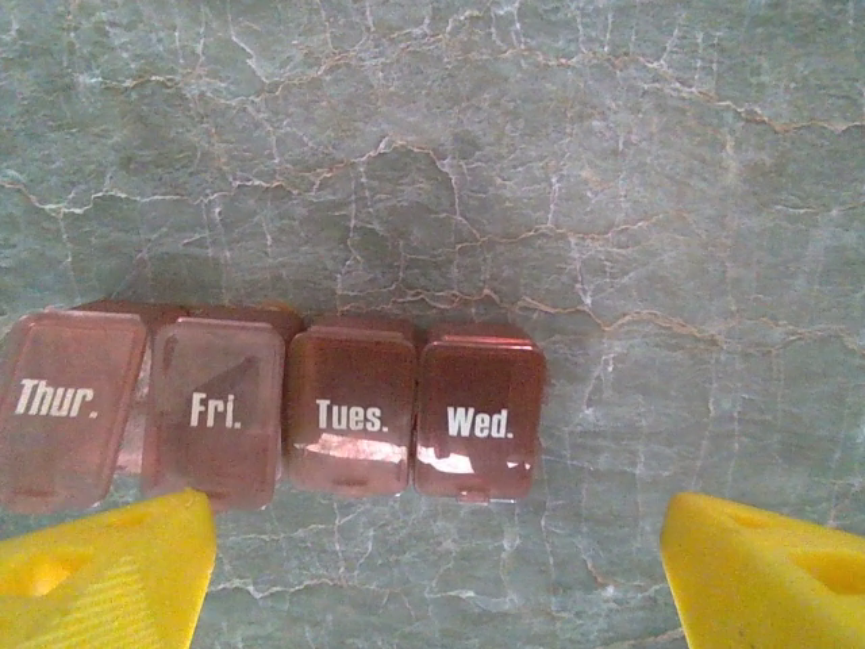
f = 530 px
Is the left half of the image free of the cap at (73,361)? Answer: No
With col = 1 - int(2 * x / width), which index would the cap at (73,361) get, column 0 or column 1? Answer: Column 1
